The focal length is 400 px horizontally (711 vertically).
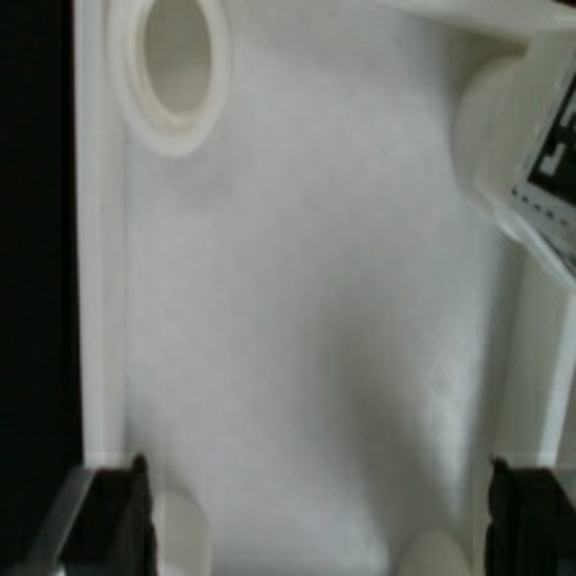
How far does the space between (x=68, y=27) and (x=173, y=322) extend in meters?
0.067

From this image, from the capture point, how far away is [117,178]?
0.138 meters

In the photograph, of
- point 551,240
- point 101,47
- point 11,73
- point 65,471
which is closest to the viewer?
point 551,240

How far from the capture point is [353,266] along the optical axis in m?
0.157

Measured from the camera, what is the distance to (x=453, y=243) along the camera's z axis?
157mm

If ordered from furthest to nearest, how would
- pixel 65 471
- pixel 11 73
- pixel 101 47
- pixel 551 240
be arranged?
pixel 65 471, pixel 11 73, pixel 101 47, pixel 551 240

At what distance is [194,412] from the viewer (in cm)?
16.4

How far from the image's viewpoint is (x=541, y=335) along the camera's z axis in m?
0.145

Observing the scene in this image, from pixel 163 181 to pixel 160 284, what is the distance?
2.2 centimetres

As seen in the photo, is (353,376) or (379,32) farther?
(353,376)

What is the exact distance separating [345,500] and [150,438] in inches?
3.26

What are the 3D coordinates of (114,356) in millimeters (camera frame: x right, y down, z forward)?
(-64, 15, 146)

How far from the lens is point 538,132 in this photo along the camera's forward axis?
0.108 metres

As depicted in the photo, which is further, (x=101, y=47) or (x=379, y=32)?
(x=379, y=32)

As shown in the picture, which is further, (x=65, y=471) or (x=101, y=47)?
(x=65, y=471)

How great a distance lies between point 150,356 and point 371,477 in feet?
0.313

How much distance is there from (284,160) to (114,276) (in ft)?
0.210

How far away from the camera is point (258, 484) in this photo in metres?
0.171

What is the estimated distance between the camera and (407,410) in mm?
169

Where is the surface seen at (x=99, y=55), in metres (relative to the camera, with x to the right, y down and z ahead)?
(-0.056, -0.037, 0.118)

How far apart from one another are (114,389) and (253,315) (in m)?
0.053

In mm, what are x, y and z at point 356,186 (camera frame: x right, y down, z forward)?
(24, -20, 151)

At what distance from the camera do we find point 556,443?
142 mm
